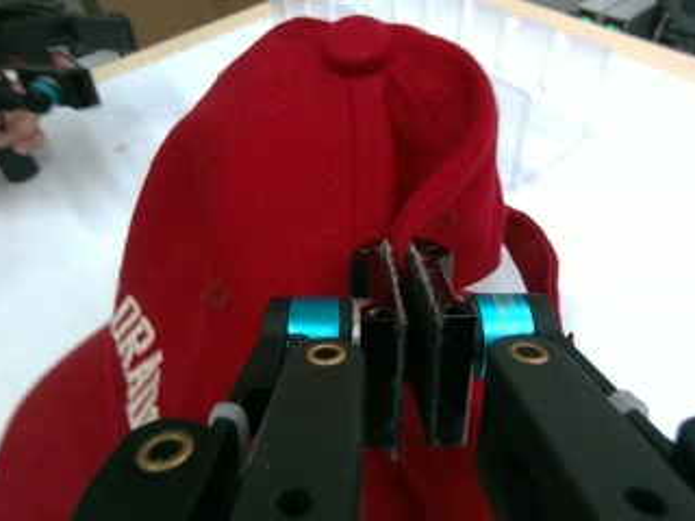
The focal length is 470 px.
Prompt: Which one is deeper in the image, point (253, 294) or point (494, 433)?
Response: point (253, 294)

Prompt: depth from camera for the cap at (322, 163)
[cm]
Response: 15.0

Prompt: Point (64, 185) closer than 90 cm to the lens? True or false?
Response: true

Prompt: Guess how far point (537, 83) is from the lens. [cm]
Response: 30.4

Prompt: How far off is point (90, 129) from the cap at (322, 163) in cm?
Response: 34.1

